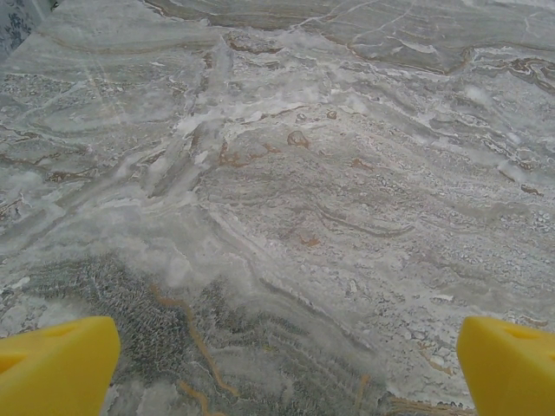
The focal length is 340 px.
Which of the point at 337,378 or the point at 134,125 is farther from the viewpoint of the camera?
the point at 134,125

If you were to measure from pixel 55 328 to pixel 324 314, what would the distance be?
10.3 centimetres

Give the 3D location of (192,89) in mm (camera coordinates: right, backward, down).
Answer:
(-66, -248, -87)

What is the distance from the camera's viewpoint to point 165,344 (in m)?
0.14

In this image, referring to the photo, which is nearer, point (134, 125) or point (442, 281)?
point (442, 281)

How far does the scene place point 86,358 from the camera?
0.08 metres

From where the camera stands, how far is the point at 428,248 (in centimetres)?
17.1

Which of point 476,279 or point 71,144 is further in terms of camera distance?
point 71,144

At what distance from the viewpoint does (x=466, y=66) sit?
269 millimetres

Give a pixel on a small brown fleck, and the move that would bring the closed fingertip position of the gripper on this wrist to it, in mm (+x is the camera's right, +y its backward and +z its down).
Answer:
(297, 138), offset (8, -125, -80)

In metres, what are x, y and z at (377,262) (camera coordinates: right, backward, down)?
(0.047, -0.167, 0.026)

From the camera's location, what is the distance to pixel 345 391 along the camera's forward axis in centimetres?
13.3

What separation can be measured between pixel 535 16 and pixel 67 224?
428mm

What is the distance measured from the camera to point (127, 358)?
0.458ft

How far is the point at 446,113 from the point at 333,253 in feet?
0.46

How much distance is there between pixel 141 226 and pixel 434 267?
0.490 ft

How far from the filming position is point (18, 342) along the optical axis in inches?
2.94

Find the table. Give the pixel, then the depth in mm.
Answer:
(286,199), 189 mm

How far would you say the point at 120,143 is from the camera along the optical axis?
0.704 feet
